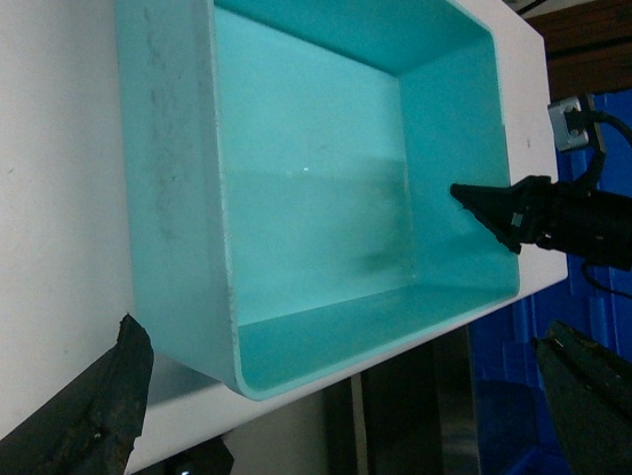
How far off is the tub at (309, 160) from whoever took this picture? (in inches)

About 14.3 in.

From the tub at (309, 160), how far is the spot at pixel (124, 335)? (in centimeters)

About 28.5 cm.

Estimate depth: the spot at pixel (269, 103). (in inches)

About 13.2 in.

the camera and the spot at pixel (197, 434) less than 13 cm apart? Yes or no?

No.

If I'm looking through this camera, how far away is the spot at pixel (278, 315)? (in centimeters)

About 32.5 cm.

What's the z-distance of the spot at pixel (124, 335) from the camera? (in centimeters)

About 9.0 cm.

